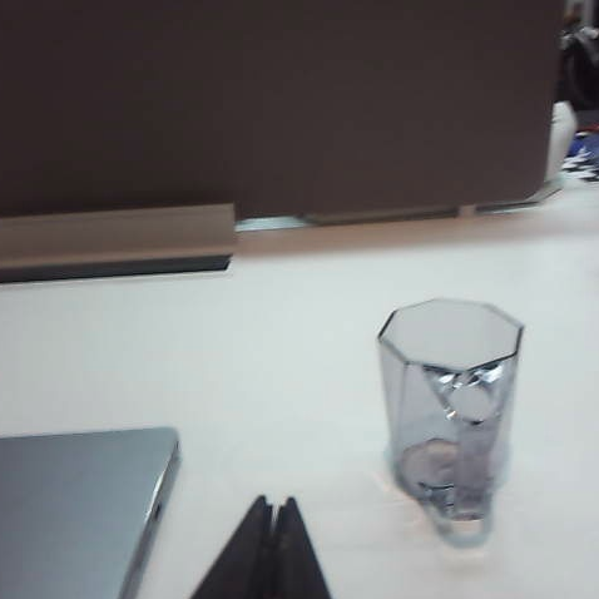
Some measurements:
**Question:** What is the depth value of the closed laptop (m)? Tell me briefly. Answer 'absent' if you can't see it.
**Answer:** From the lens, the closed laptop is about 0.34 m away.

